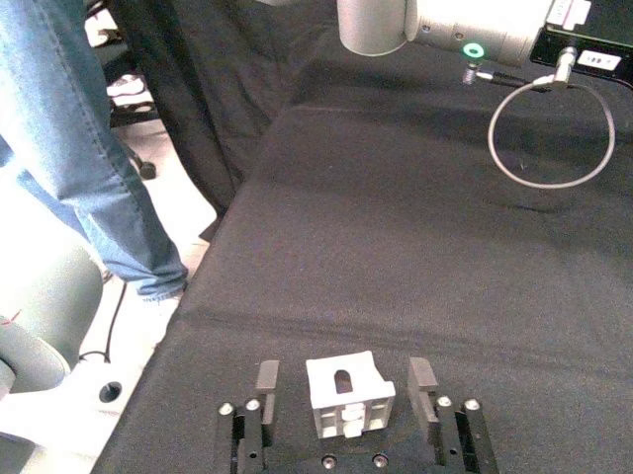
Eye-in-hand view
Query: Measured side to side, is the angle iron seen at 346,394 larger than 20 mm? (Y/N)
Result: Y
